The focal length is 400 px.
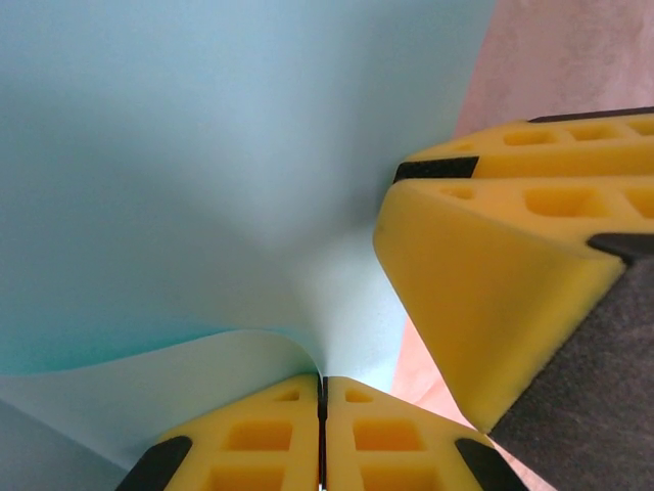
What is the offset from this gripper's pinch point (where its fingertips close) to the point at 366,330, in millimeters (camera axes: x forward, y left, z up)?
(7, -11, 14)

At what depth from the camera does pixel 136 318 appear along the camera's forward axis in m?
0.064

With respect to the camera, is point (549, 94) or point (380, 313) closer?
point (380, 313)

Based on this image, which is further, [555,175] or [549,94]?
[549,94]

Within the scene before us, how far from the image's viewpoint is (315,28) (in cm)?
6.9

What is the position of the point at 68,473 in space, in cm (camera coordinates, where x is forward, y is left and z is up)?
(6.5, 4.1, -3.6)

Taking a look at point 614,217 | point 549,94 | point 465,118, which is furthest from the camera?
point 549,94

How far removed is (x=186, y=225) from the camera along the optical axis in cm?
6.5

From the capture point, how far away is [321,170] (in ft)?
0.257

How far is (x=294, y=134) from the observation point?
0.238ft

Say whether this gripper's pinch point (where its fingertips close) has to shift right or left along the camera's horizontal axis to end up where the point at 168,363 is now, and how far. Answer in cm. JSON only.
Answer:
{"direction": "left", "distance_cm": 2.7}

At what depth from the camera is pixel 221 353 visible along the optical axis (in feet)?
0.249

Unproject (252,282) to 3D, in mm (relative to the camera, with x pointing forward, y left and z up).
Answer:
(76, 13, -6)

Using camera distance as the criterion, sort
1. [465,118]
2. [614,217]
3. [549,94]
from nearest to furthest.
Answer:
[614,217]
[465,118]
[549,94]

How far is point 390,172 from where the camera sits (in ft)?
0.297

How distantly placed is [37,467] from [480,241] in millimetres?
75

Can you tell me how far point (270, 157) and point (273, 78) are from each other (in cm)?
1.3

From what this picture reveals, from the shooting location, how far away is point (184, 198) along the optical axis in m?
0.064

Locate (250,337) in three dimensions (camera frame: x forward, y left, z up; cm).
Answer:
(7.9, 1.4, -1.7)

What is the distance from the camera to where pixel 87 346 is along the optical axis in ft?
0.200

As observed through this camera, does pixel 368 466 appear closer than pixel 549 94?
Yes

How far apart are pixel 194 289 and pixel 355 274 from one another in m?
0.038

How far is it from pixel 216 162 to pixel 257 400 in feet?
0.147

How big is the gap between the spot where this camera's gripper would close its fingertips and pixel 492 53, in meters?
0.094

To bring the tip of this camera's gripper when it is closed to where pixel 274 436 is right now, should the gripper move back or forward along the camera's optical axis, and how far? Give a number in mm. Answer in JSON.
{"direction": "back", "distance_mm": 22}

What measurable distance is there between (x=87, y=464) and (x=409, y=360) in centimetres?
8.2

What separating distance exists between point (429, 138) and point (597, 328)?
0.060 metres
